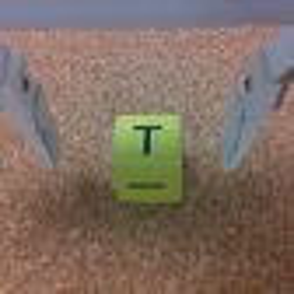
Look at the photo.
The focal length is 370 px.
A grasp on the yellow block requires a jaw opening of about 1.2 inches.
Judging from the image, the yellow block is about 1.7 inches long.
